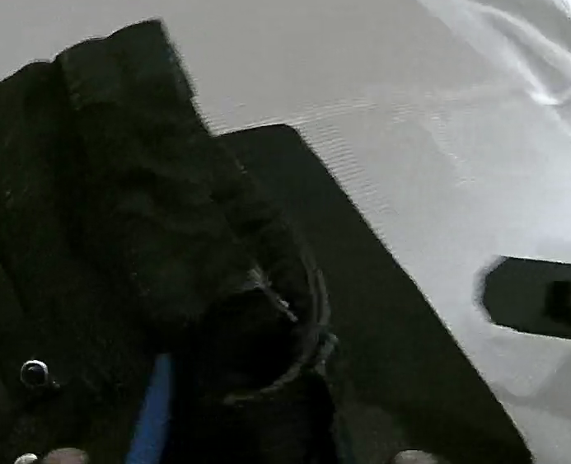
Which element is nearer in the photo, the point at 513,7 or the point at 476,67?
the point at 476,67

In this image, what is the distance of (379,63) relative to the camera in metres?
0.391

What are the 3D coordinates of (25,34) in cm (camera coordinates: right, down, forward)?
(-17.3, -13.5, 29.2)

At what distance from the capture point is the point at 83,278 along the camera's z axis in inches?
4.88

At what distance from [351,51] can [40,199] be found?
0.320 m

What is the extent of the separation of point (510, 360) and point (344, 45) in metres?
0.278

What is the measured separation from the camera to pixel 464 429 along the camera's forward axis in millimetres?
185

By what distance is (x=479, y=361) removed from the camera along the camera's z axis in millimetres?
226

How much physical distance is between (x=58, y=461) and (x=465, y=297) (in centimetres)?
22.0

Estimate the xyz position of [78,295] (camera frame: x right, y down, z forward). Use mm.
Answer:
(-53, 17, 123)

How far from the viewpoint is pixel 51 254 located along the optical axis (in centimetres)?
12.6

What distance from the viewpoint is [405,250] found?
258 millimetres

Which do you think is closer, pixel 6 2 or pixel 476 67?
pixel 6 2

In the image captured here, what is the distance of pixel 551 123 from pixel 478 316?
289 millimetres

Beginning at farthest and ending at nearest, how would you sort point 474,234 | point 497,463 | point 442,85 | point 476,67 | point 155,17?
point 476,67 > point 442,85 > point 155,17 > point 474,234 > point 497,463

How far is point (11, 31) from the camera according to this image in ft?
0.954

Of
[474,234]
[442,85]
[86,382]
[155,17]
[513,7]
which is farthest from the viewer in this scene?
[513,7]

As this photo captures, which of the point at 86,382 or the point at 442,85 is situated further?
the point at 442,85

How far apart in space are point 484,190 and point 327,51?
16.1 centimetres

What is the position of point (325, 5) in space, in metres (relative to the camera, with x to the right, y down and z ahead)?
(0.041, -0.212, 0.442)

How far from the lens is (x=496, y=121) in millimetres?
391

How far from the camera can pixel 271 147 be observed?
253mm

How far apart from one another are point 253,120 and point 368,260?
11.3 centimetres
